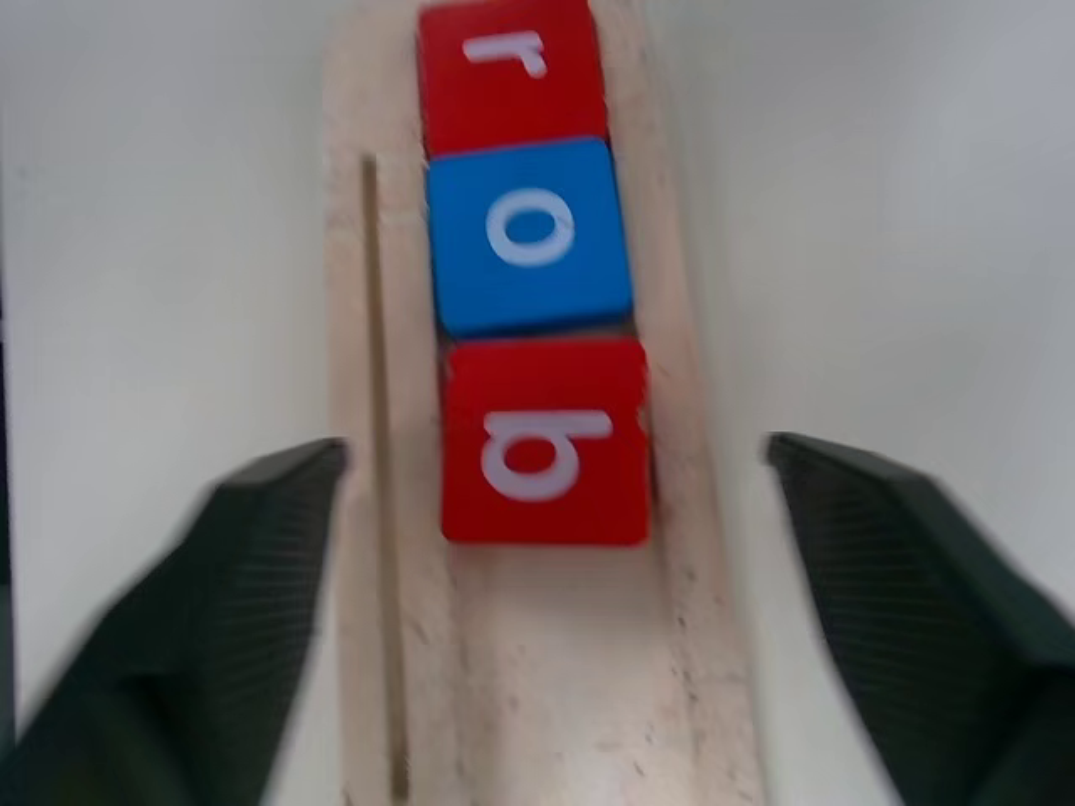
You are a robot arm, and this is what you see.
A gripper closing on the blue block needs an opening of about 32mm.
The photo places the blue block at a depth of 113mm.
